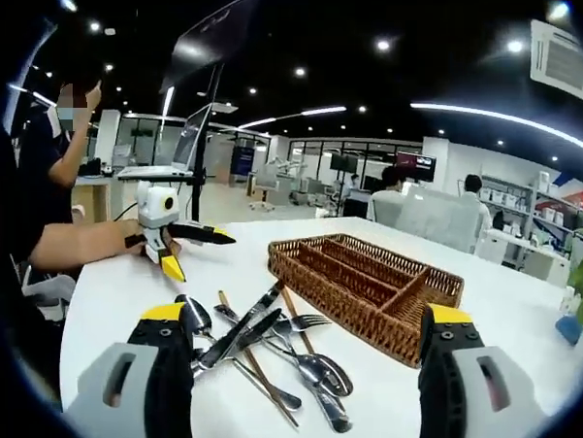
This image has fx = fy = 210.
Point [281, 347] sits 21.4cm from the camera.
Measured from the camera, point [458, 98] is 211.0cm away.
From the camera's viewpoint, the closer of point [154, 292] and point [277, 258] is point [154, 292].
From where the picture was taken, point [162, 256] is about 25.3cm away.
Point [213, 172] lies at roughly 540.6cm from the camera.
